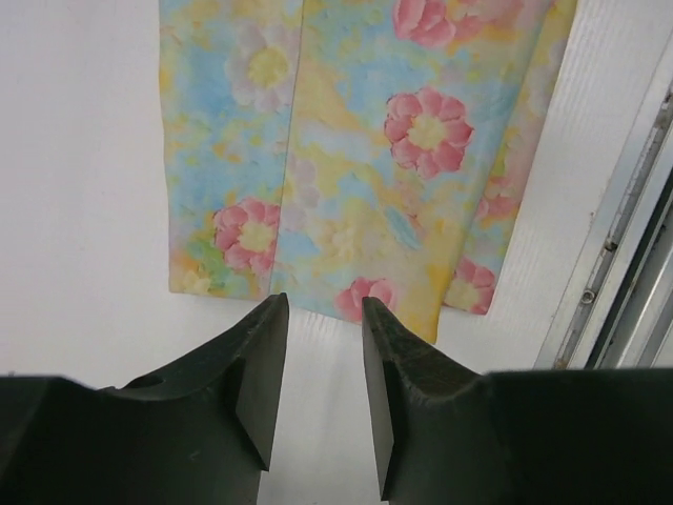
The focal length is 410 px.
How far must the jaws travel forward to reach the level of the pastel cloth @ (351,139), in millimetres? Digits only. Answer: 109
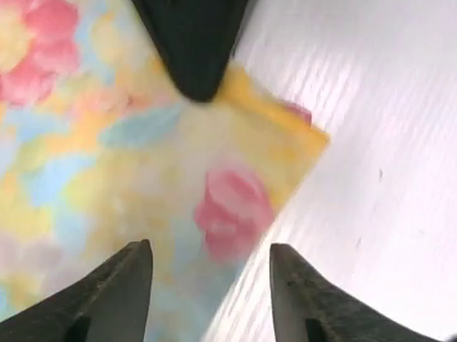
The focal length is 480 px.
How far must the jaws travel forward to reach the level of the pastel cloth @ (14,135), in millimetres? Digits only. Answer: 46
